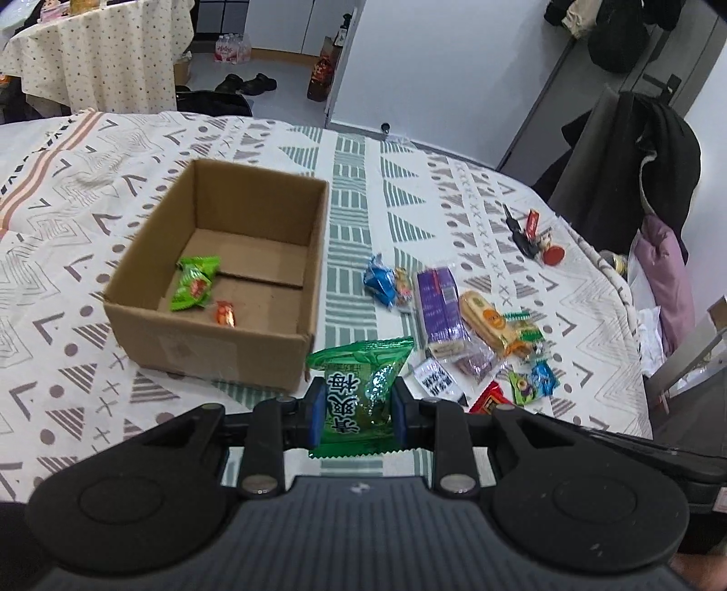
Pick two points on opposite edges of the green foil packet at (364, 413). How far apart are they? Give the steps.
Physical size ≈ 5.1 cm
Edge pixels: (360, 341), (367, 454)
Size in the image = √((367 − 360)² + (454 − 341)²) = 113 px
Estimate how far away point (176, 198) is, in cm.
29.6
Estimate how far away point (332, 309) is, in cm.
36.9
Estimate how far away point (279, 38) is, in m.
2.011
